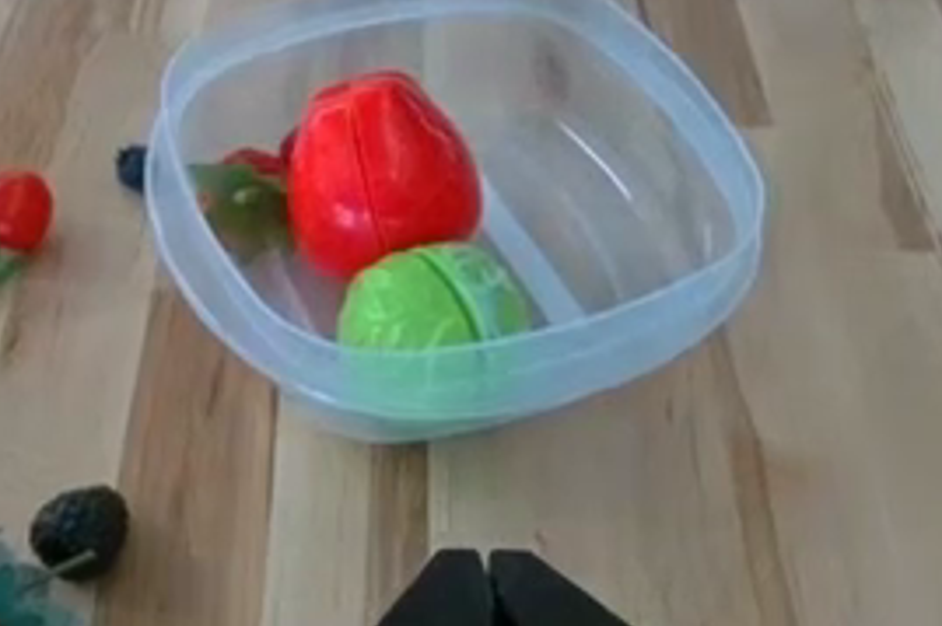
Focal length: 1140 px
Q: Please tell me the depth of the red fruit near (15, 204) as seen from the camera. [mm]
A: 363
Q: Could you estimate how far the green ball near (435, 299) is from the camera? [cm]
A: 30.2
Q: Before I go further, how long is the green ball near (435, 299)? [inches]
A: 1.9
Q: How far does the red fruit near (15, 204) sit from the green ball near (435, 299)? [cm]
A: 15.1
